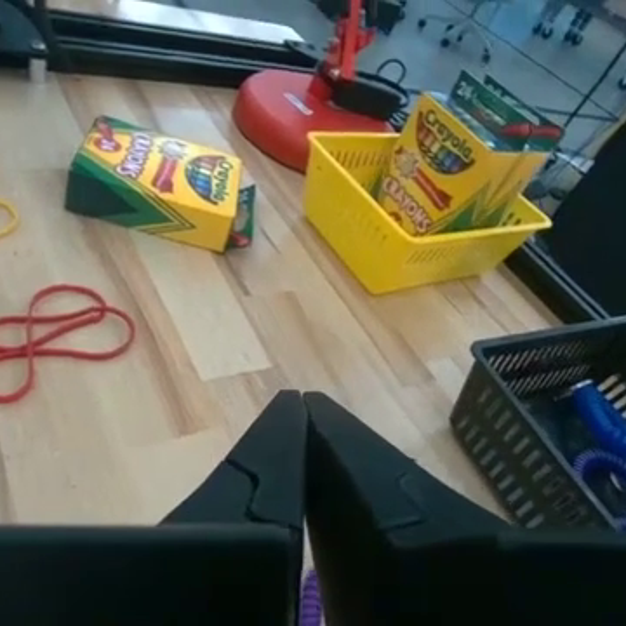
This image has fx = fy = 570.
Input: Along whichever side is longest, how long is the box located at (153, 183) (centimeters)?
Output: 11.4 cm
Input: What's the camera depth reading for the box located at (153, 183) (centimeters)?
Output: 32.7 cm
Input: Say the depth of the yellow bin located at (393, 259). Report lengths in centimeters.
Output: 33.8 cm
